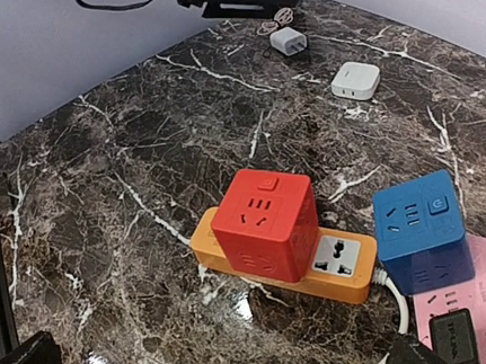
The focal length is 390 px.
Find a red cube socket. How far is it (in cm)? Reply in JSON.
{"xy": [265, 223], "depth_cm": 25.6}
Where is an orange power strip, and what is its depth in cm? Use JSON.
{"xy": [351, 289], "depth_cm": 27.1}
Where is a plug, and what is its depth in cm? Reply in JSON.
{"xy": [288, 41], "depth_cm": 56.8}
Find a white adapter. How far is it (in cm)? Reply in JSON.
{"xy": [355, 82], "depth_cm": 47.1}
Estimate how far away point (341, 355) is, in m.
0.261
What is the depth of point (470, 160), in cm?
35.6
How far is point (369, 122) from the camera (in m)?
0.434
